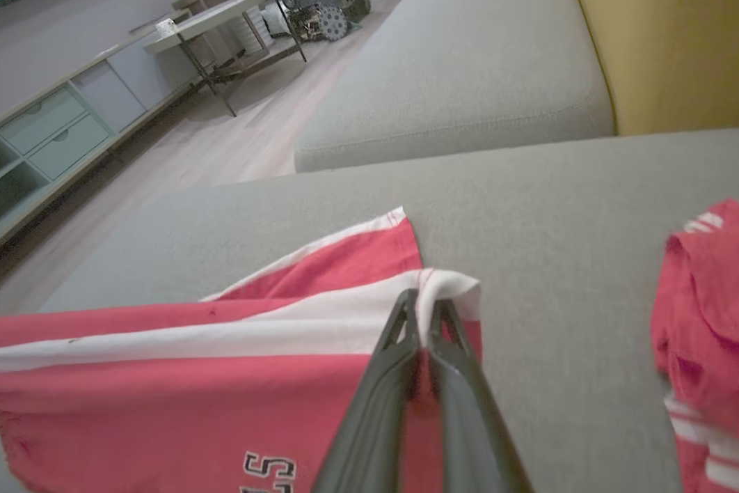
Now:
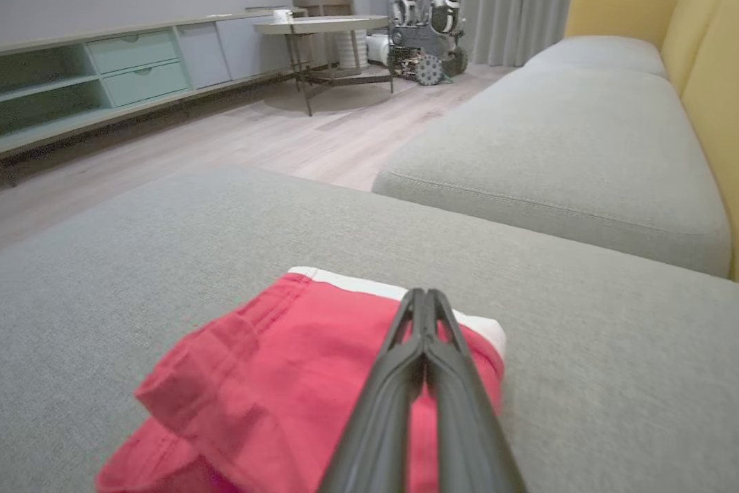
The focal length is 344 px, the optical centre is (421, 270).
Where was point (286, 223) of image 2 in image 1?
[214, 229]
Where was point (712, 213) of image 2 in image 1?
[583, 81]
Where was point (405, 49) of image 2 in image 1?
[302, 10]
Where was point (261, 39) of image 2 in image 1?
[157, 58]
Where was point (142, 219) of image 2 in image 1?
[104, 270]
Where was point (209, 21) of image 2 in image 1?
[100, 61]
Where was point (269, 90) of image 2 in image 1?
[188, 106]
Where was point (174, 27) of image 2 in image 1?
[69, 81]
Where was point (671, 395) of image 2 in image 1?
[501, 250]
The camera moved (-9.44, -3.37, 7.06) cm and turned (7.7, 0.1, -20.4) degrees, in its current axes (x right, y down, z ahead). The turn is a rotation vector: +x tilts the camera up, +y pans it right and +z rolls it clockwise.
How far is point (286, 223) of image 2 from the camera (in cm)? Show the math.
Match in image 1: (214, 229)
Lens distortion: small
Corrected for the turn = (214, 229) rotated by (-7.7, -0.1, 20.4) degrees = (236, 206)
Parallax in x = 236 − 286 = -50 px
Pixels from centre = 236 − 421 = -185 px
Depth = (focal length × move right − pixels from centre × move ahead) ÷ parallax = (344 × (-9.44) − (-185) × 7.06) ÷ (-50) = (-3247.36 − (-1306.1)) ÷ (-50) = -1941.26 ÷ (-50) = 38.8 cm
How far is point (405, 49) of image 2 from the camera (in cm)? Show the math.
Match in image 1: (302, 10)
Lens distortion: small
Corrected for the turn = (302, 10) rotated by (-7.7, -0.1, 20.4) degrees = (394, 53)
Parallax in x = 394 − 405 = -11 px
Pixels from centre = 394 − 421 = -27 px
Depth = (focal length × move right − pixels from centre × move ahead) ÷ parallax = (344 × (-9.44) − (-27) × 7.06) ÷ (-11) = (-3247.36 − (-190.62)) ÷ (-11) = -3056.74 ÷ (-11) = 277.9 cm
